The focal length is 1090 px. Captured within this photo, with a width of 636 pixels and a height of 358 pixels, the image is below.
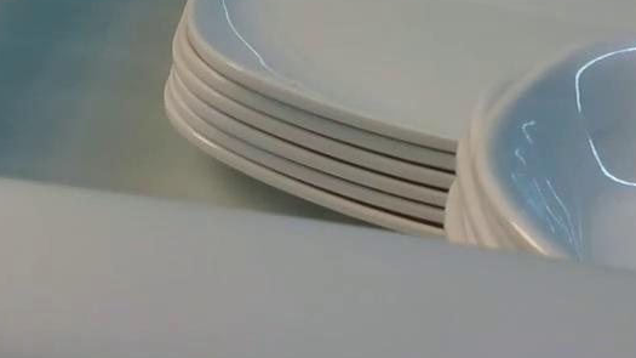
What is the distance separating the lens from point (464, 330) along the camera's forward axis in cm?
13.1

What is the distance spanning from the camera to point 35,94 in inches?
16.50

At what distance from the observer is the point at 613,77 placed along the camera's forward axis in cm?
28.4

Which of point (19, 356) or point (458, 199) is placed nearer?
point (19, 356)

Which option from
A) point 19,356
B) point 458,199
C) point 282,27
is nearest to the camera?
point 19,356

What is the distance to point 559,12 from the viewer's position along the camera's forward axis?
0.407m

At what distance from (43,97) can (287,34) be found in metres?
0.108

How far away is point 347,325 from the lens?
0.130 metres

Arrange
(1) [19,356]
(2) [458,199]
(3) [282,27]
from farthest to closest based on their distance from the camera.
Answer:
(3) [282,27] → (2) [458,199] → (1) [19,356]

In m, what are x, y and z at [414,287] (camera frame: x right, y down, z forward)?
(0.012, 0.013, 0.135)

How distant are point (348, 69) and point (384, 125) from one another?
4.1 centimetres

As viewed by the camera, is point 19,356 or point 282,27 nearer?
point 19,356

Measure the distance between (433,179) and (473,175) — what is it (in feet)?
0.251

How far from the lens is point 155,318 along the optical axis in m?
0.129

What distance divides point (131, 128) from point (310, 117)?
102mm

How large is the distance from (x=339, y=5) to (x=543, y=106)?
13.6 cm

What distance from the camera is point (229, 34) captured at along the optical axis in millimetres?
355

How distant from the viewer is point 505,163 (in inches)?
9.94

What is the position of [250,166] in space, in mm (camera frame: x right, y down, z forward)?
(-22, -4, 355)

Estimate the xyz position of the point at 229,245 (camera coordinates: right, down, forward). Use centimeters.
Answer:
(-1.1, 0.8, 13.8)

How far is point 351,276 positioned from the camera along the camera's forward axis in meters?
0.136

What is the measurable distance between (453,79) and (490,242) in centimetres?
13.1
